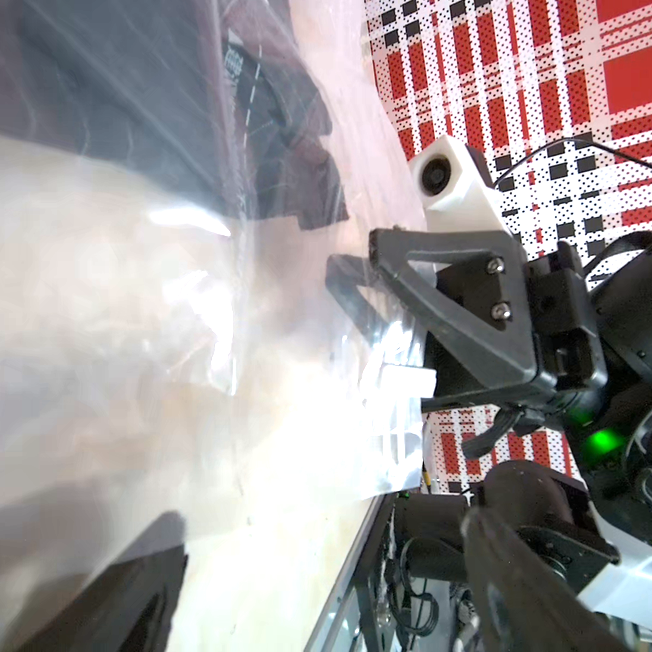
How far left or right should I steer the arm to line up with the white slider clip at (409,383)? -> 3.6 cm to the right or so.
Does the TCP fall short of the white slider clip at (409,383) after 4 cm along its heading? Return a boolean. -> true
